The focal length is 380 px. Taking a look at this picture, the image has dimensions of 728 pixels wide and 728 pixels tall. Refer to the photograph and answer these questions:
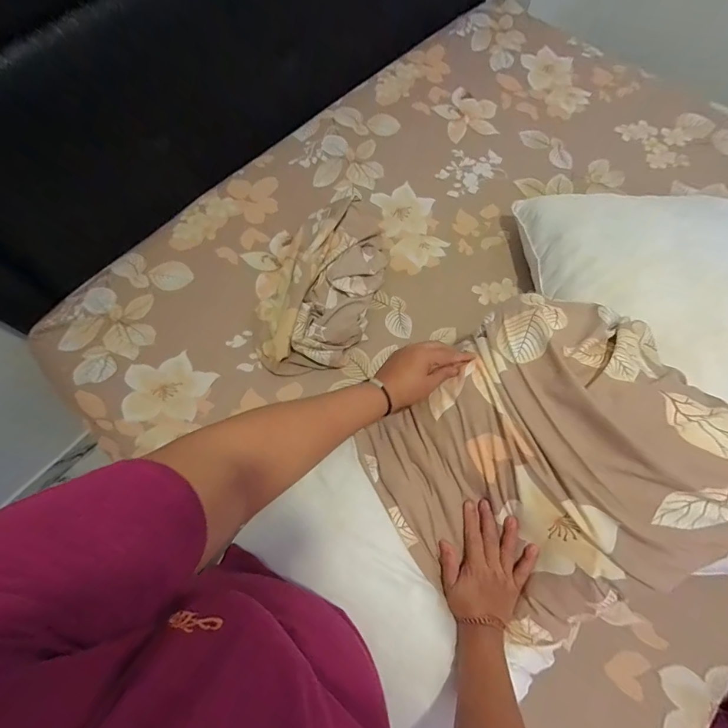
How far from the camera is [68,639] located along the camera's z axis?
153 mm

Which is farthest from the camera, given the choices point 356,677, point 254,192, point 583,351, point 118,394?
point 254,192

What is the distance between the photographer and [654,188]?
2.856ft

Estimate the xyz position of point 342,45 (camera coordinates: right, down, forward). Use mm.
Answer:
(-59, -881, 1039)

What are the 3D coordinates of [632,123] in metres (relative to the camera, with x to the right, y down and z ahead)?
(0.673, -0.604, 0.944)

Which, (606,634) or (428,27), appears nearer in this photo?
(606,634)

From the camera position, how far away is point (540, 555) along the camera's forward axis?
0.458 m

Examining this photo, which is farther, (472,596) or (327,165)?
(327,165)

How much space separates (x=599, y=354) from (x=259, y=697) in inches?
18.20

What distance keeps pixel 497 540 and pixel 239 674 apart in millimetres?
367

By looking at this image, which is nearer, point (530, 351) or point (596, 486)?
point (596, 486)

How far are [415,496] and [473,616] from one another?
0.152 metres

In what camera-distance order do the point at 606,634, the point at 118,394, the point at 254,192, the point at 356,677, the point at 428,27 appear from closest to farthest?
the point at 356,677 → the point at 606,634 → the point at 118,394 → the point at 254,192 → the point at 428,27

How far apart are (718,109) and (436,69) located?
72.1cm

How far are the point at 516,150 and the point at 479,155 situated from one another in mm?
94

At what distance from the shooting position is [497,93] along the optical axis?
97.9 cm

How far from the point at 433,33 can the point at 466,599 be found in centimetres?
138.7

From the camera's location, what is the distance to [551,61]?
100.0 centimetres

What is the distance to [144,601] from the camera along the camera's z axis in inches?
7.61

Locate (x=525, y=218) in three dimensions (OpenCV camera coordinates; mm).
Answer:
(323, -291, 754)

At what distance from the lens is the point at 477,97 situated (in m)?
0.972

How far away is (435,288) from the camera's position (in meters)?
0.785

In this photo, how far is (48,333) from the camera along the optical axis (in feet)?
2.422
